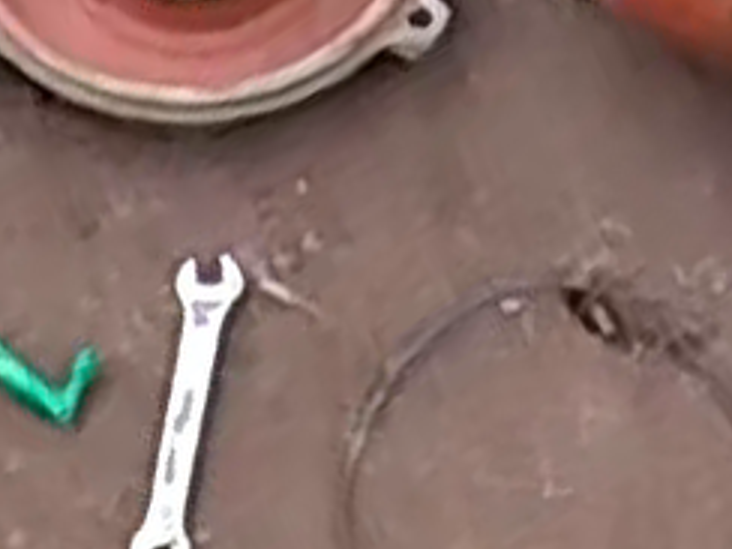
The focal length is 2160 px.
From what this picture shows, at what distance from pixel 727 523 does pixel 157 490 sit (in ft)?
0.633

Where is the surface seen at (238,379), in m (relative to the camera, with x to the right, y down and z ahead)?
(-0.045, 0.037, 0.767)

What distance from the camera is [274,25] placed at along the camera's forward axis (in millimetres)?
818

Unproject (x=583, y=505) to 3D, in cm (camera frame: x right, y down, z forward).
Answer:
(7.3, 7.8, 74.6)

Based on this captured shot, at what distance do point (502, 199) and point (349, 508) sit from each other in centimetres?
13.7

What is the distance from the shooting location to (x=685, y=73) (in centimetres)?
82.0

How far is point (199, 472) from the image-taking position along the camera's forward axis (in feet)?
2.454

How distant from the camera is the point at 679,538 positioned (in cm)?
73.8

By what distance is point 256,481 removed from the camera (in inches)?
29.47

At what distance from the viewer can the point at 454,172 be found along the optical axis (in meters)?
0.813

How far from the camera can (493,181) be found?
811 millimetres

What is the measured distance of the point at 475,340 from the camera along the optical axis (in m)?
0.777

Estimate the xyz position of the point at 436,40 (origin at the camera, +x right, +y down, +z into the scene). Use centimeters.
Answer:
(2.7, -8.9, 82.1)

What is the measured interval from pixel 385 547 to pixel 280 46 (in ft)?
0.650

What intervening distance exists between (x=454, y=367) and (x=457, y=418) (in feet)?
0.065

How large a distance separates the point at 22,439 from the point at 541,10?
0.846ft

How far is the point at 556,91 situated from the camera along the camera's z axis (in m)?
0.822
